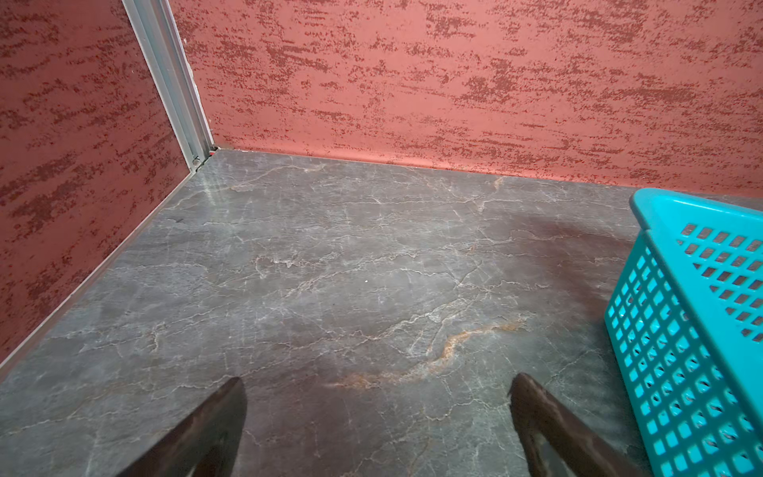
fingertips to the teal basket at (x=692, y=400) under 8 cm? Answer yes or no.

No.

